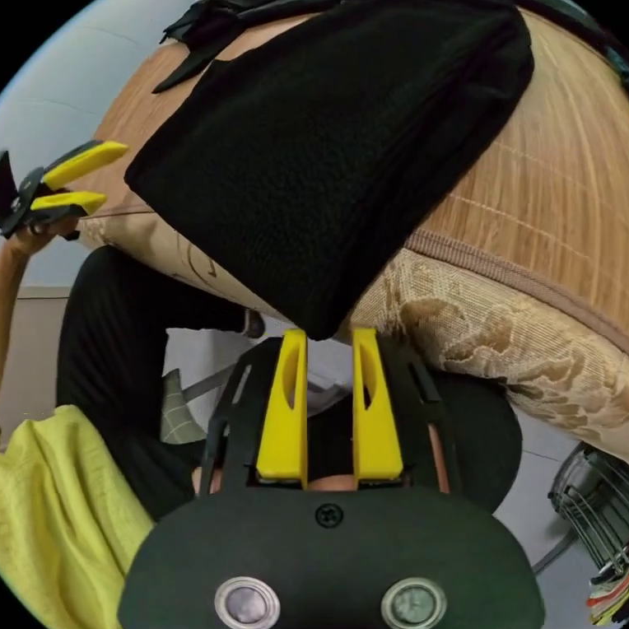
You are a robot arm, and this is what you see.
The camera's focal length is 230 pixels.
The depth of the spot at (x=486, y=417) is 0.142 m.
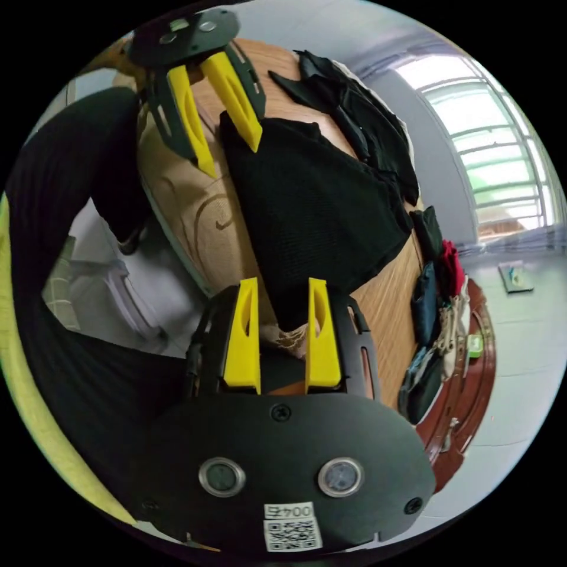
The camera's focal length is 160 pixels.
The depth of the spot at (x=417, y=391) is 0.502 m.
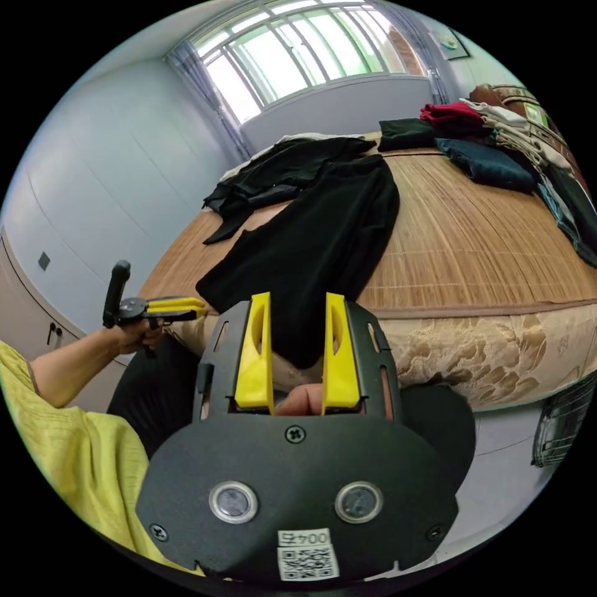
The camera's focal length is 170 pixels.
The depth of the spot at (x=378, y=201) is 0.317 m.
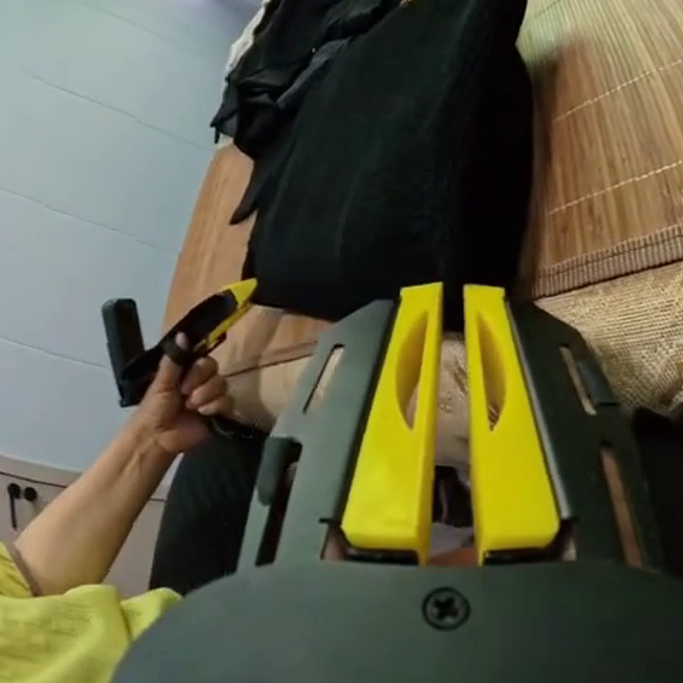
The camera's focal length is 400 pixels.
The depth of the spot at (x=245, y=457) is 0.684 m.
